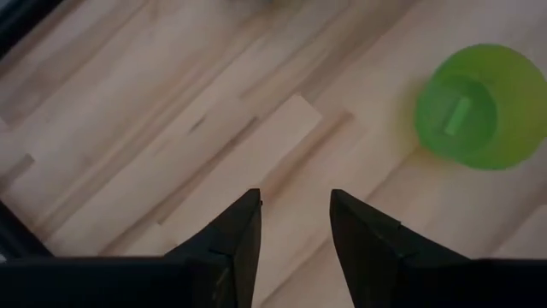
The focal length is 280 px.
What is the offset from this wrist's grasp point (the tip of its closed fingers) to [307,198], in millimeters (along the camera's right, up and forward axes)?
(23, -26, 184)

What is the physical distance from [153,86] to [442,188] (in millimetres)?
331

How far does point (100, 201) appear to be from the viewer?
0.955ft

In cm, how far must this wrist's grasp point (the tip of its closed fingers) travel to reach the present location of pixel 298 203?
18.7

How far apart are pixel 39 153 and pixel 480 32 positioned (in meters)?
0.503

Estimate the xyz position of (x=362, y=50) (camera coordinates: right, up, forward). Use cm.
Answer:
(9.6, 11.8, 30.4)

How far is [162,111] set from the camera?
0.297 meters

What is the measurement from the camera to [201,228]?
0.291 meters

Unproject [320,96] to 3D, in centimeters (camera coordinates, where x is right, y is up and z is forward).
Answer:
(4.8, 6.5, 30.0)

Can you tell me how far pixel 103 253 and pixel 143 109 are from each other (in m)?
0.157

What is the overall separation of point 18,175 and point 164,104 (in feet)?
0.566

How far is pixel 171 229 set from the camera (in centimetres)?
29.0

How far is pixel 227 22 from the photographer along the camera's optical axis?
0.995ft

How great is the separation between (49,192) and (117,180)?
7.3 centimetres

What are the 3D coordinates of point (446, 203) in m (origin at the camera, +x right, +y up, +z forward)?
(0.184, -0.050, 0.296)

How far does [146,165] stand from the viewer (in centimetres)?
29.4

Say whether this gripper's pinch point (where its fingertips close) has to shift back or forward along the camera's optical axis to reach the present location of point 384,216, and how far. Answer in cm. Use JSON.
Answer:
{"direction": "back", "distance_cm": 2.8}

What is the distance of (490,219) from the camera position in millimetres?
296

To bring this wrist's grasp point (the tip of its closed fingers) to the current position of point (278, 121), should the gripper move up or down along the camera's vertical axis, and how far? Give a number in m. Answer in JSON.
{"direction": "up", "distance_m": 0.057}

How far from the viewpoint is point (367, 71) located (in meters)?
0.303

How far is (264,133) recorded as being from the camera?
0.297m

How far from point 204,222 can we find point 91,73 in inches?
8.01
